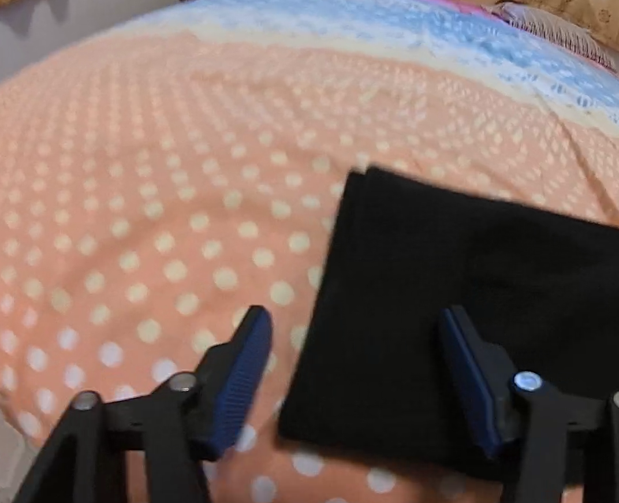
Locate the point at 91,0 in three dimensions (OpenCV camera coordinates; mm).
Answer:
(-975, -1008, 993)

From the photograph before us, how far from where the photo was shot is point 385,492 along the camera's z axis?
94 mm

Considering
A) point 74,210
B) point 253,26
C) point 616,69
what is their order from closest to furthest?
point 74,210
point 253,26
point 616,69

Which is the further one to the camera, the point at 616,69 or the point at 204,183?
the point at 616,69

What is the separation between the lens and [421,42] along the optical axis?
0.437 meters

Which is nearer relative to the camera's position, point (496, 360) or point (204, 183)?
point (496, 360)

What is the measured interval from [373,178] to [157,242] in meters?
0.104

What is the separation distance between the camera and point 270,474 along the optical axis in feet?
0.318

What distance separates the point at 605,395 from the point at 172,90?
34.7 cm

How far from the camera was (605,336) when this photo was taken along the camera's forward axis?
4.51 inches

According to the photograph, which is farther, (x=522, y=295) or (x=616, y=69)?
(x=616, y=69)

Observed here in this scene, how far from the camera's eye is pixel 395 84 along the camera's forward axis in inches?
12.11

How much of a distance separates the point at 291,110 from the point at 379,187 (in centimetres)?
13.0

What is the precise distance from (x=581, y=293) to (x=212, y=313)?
0.528ft

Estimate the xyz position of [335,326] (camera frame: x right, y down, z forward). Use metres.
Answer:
(0.008, 0.025, 0.116)

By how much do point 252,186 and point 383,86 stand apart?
195mm

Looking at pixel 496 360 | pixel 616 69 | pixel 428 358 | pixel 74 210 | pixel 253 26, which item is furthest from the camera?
pixel 616 69

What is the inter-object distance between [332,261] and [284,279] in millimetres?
23

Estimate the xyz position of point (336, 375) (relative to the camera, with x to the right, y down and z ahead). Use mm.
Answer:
(8, 38, 104)

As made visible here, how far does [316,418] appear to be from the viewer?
0.320ft

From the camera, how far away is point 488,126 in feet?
0.903

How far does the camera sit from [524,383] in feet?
0.224

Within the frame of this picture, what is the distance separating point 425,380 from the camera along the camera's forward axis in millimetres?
102
